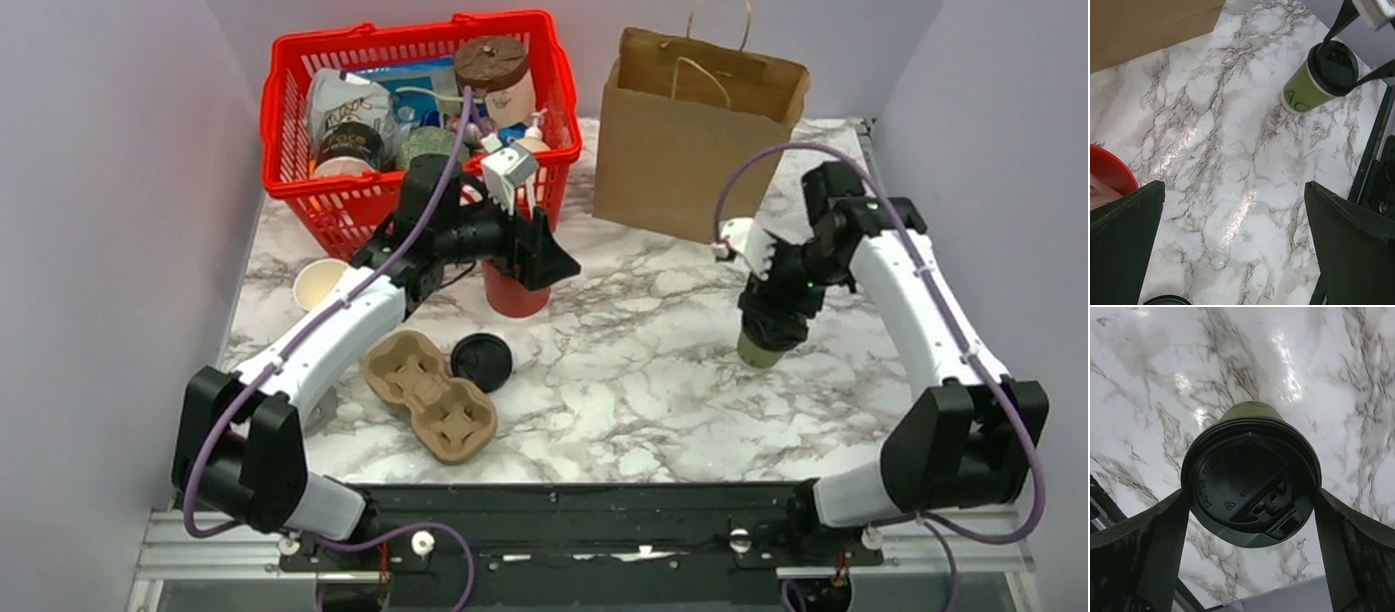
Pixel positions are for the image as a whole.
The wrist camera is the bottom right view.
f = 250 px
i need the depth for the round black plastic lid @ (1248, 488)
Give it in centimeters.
15.0

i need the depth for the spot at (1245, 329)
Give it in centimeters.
22.5

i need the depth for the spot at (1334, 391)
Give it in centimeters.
25.0

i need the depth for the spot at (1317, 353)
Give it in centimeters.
23.3

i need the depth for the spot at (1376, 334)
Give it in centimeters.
22.3

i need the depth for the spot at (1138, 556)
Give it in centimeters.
8.6

